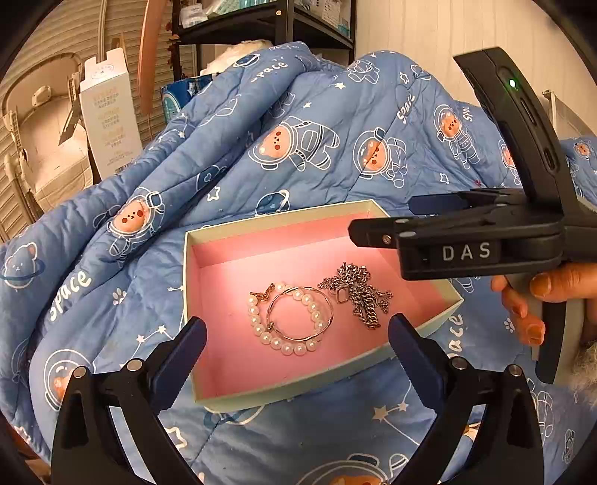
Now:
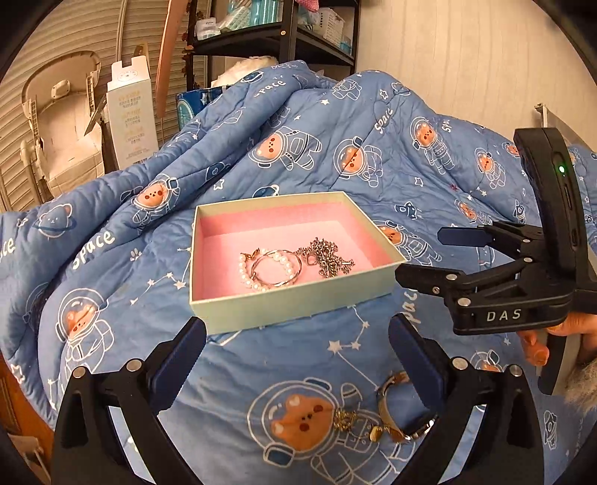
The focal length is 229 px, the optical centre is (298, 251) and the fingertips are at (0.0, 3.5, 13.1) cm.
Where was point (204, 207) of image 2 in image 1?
[196, 233]
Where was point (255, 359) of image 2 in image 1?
[287, 440]
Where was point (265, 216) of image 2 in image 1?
[277, 237]
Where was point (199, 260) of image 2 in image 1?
[196, 304]
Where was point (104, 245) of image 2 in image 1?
[80, 288]
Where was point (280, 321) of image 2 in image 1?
[312, 388]
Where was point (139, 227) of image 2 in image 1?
[119, 259]
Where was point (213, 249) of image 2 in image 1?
[213, 286]
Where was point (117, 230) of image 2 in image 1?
[93, 268]
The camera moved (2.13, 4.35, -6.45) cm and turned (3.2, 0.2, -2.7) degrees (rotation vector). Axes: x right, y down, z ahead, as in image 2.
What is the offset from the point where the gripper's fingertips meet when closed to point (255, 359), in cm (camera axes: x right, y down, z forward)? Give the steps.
In image 1: (287, 440)
Lens distortion: too large to triangulate
Depth ≈ 17.1 cm
Right of the camera ≈ -3.5 cm
Down from the camera ≈ 8.9 cm
From the fingertips = (right, down, depth) - fingertips = (-3.5, 8.9, 17.1) - (0.0, 3.5, 13.1) = (-3.5, 5.4, 4.0) cm
Between the fingers? no
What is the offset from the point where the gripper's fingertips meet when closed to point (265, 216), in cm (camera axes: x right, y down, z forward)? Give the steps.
In image 1: (277, 237)
Lens distortion: small
Without the rotation = (277, 237) rotated by (-3.2, -0.2, 2.7) degrees = (277, 249)
Parallax in y = 249 - 216 = 33 px
Pixels from centre = 249 - 251 = -2 px
Depth = (focal length · move down - pixels from centre · move ahead) / parallax = (229 · 4.35 - (-2) · (-6.45)) / 33 = (996.15 - 12.9) / 33 = 983.25 / 33 = 29.8 cm
Right of the camera = (x - centre x) · depth / focal length = (265 - 298) · 29.8 / 229 = -4.3 cm
Down from the camera = (y - centre y) · depth / focal length = (216 - 251) · 29.8 / 229 = -4.6 cm
From the fingertips = (right, down, depth) - fingertips = (-4.3, -4.6, 29.8) - (0.0, 3.5, 13.1) = (-4.3, -8.1, 16.7) cm
Between the fingers? no
